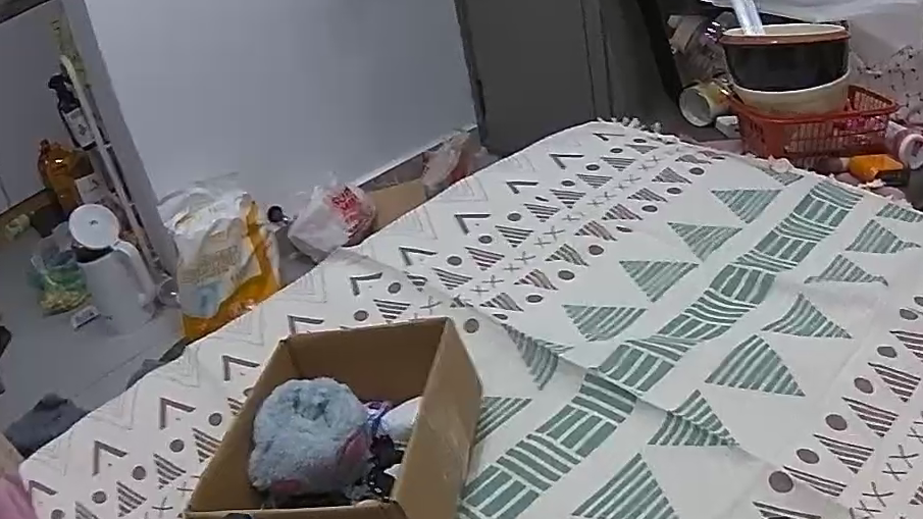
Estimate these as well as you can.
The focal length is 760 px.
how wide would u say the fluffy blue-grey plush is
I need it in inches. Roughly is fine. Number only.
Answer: 3
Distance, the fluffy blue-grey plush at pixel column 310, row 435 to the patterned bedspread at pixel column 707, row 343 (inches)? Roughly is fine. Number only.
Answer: 13
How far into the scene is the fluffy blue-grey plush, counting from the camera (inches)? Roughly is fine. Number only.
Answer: 20
